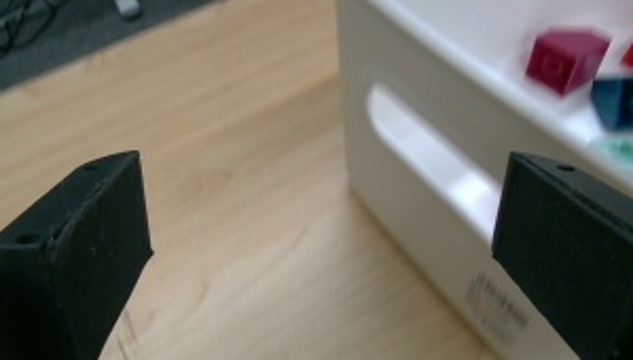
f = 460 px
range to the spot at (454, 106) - 13.9 centimeters.
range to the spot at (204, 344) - 23.2 centimeters.
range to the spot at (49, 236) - 6.5 centimeters.
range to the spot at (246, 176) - 29.5 centimeters.
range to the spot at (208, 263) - 25.9 centimeters.
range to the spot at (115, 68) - 36.9 centimeters.
